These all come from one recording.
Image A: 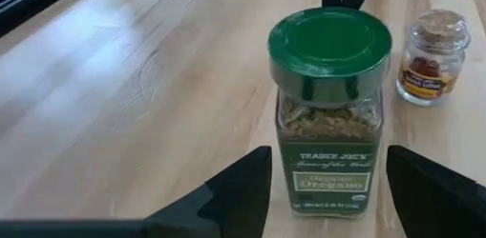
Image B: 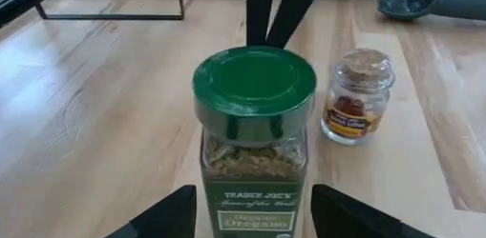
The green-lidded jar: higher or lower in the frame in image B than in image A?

lower

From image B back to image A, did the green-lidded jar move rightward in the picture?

yes

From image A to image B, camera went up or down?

up

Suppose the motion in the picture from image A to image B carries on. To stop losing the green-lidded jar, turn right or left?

left

